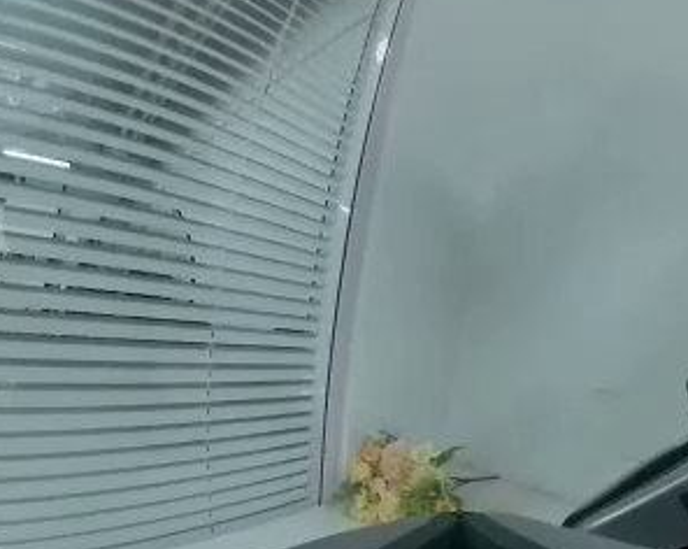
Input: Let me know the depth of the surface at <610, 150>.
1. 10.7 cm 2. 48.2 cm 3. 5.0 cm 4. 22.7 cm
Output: 2. 48.2 cm
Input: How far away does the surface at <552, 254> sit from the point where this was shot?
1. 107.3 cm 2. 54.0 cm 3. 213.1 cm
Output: 2. 54.0 cm
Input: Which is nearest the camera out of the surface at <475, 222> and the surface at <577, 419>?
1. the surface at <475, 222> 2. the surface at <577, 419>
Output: 2. the surface at <577, 419>
